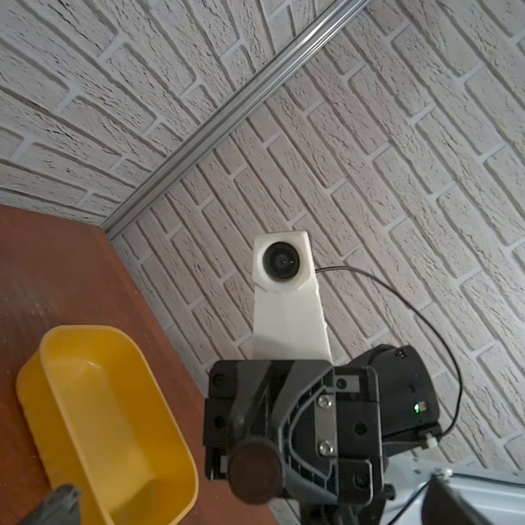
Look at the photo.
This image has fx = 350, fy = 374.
Q: How far forward, along the gripper's axis, is the yellow tub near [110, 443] from the tips of the jaws? Answer in a sentence.
A: Depth-wise, along the approach, the yellow tub lies in front of the fingers by 10.8 inches.
Q: So is the yellow tub left of the fingers, or right of them? Answer in a sentence.
A: The side of the gripper that the yellow tub is on is the left.
